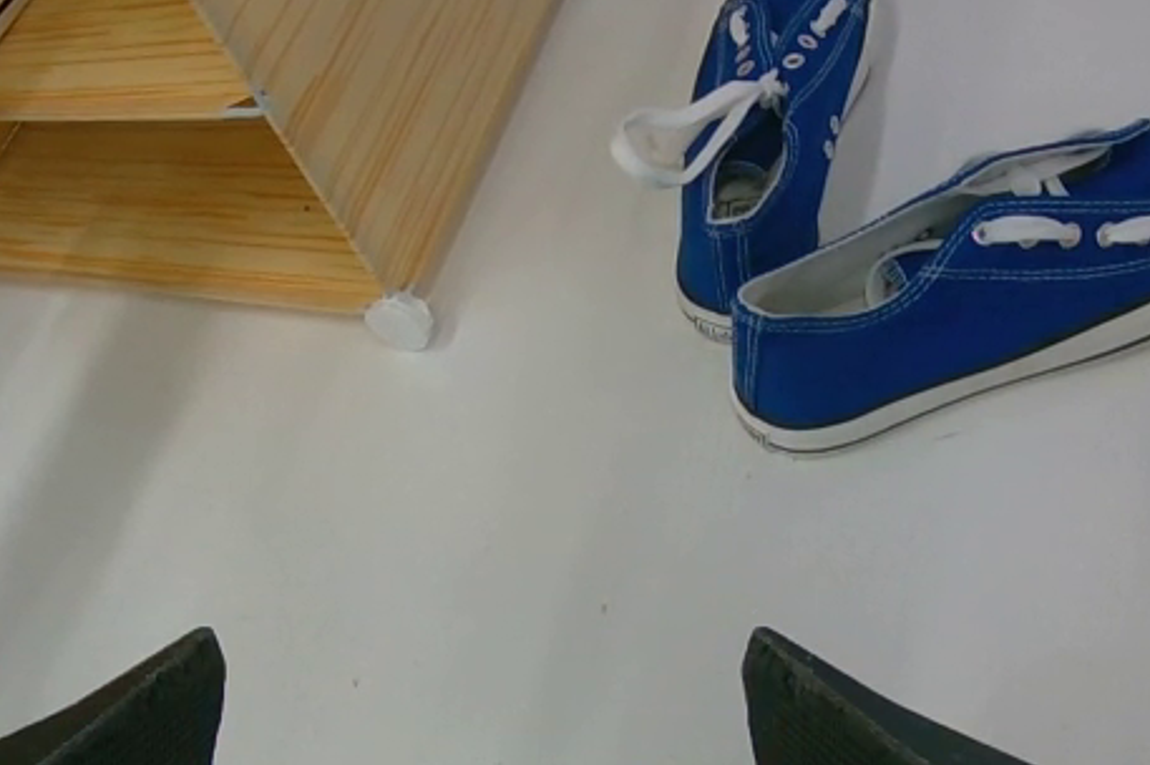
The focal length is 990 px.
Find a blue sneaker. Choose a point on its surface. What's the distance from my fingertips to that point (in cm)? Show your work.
Where the fingertips would meet: pixel (478, 654), depth: about 14.9 cm
Blue sneaker: pixel (1058, 255), depth: about 38.6 cm
Ahead = object depth - fingertip depth = 38.6 - 14.9 = 23.7 cm
Right of the fingertips: about 22.6 cm
Down from the fingertips: about -12.4 cm
Total distance = sqrt(ahead^2 + right^2 + down^2) = sqrt(23.7^2 + 22.6^2 + (-12.4)^2) = 35.0 cm
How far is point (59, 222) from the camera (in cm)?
66.5
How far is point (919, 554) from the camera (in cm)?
39.8
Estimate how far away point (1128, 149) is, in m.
0.396
